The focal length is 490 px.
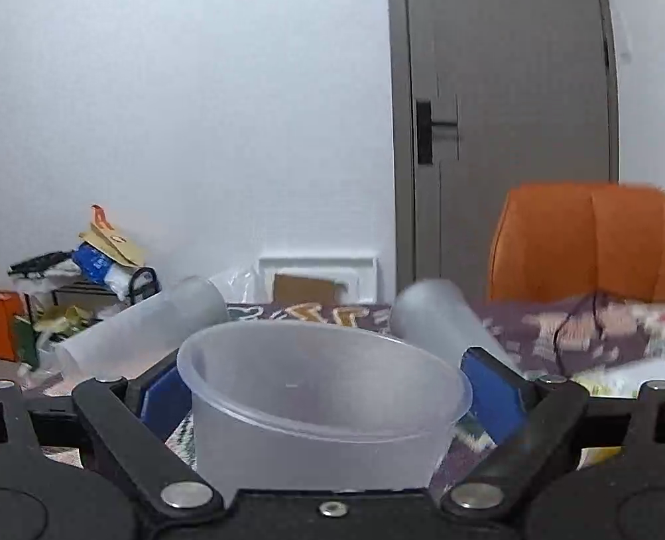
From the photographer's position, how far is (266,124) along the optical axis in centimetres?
184.0

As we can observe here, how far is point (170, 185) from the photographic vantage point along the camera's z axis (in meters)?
1.941

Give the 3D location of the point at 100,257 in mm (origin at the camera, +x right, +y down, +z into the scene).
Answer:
(-942, -41, 1861)

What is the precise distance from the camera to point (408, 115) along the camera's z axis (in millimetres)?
1751

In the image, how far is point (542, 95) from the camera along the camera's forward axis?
1665mm

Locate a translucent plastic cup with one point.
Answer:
[319,407]

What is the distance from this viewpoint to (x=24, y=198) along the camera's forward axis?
79.93 inches

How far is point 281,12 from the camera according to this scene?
68.17 inches

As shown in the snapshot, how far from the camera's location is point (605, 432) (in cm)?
8.4

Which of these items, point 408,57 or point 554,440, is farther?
point 408,57

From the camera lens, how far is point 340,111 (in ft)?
5.890

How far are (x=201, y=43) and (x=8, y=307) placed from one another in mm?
1525

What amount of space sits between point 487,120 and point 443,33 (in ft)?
1.214

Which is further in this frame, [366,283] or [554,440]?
[366,283]

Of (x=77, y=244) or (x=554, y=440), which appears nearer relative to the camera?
(x=554, y=440)

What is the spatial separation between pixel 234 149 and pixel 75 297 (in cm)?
97.0

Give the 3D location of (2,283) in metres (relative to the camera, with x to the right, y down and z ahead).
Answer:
(-1.699, 0.098, 2.147)

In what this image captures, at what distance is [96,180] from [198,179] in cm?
49.8
